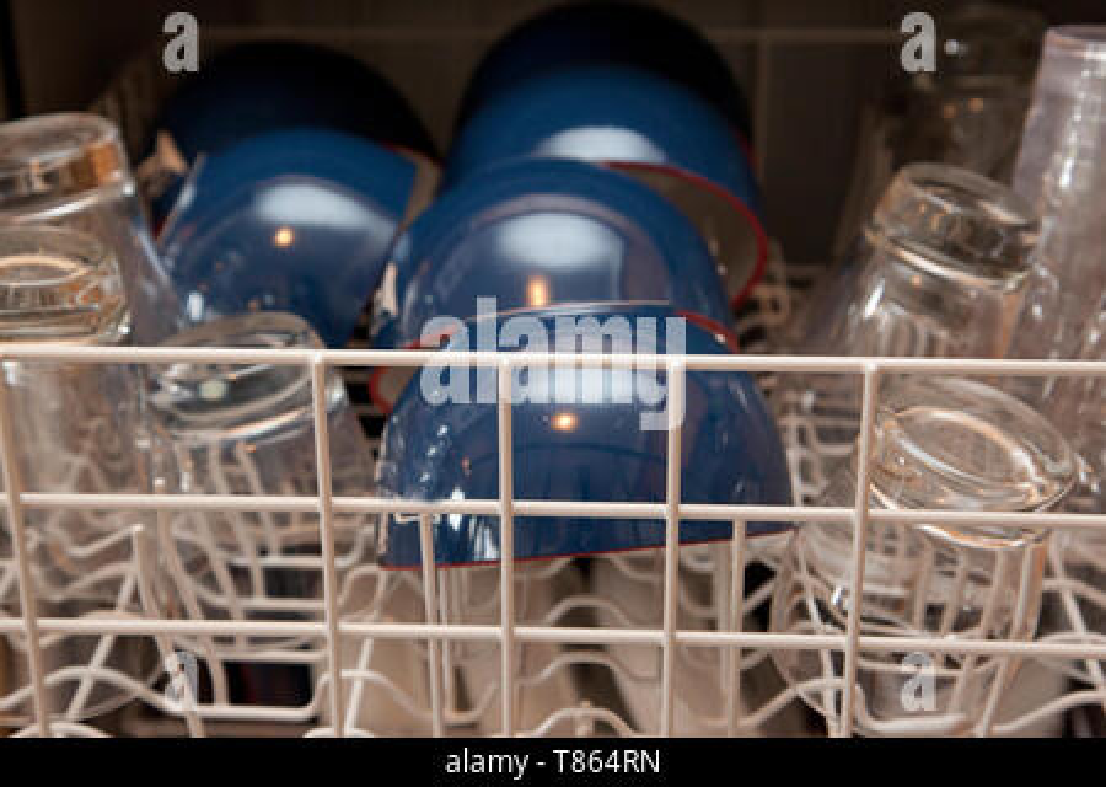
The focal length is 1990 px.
Operator: Give the depth of the blue bowl located at (576,446) relative to the camera.
Robot: about 63.1 cm
Operator: What's the distance to the wire tine of rack located at (325,537) from the camera position?
Robot: about 60.6 cm
Operator: I'd like the distance from the camera to the glass tumbler located at (927,561).
Robot: about 67.5 cm
